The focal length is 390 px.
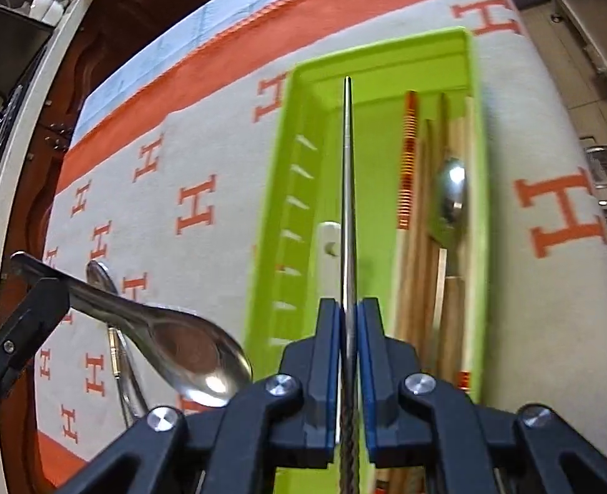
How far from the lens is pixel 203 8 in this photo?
0.441 meters

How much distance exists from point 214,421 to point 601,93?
1.022 m

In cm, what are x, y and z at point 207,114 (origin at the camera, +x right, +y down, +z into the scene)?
(-9.4, -12.4, 34.2)

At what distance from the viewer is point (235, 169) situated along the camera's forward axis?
0.979 ft

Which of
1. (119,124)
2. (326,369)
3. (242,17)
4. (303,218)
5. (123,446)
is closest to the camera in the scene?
(123,446)

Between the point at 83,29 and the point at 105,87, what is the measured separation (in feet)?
1.197

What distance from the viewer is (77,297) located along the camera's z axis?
0.484ft

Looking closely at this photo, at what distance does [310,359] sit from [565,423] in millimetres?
65

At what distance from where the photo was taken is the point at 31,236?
588mm

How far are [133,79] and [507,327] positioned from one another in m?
0.559

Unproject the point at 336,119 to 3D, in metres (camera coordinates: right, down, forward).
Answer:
(0.022, -0.087, 0.251)

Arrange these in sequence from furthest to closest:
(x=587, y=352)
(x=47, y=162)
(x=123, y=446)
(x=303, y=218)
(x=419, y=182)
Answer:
(x=47, y=162) → (x=303, y=218) → (x=419, y=182) → (x=587, y=352) → (x=123, y=446)

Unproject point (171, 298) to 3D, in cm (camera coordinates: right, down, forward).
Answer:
(-11.0, 4.4, 30.4)

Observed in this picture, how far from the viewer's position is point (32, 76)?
651 millimetres

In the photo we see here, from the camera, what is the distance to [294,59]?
0.298 metres

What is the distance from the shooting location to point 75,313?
40.4cm

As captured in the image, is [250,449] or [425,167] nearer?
[250,449]

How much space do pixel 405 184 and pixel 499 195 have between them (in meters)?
0.054

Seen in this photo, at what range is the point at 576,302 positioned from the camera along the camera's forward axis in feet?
0.491

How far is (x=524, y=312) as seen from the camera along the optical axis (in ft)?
0.536

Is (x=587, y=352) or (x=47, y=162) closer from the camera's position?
(x=587, y=352)

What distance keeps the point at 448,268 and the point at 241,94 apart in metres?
0.243
